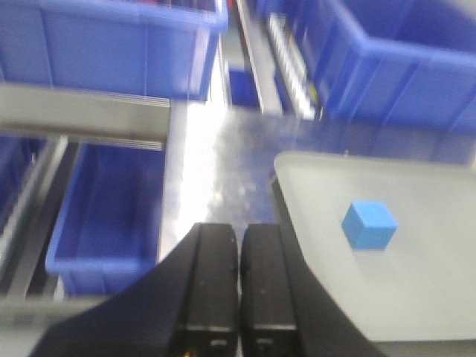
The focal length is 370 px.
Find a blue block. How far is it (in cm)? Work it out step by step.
Pixel: (369, 224)
Opposite edges: (369, 248), (370, 201)
Apparent size = sqrt((370 - 369)**2 + (248 - 201)**2) = 47 px
Actual size ~ 4.7 cm
Depth = focal length * actual size / apparent size = 370 * 4.7 / 47 = 37.0 cm
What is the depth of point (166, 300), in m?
0.08
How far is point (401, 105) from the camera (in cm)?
62.6
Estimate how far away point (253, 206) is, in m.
0.41
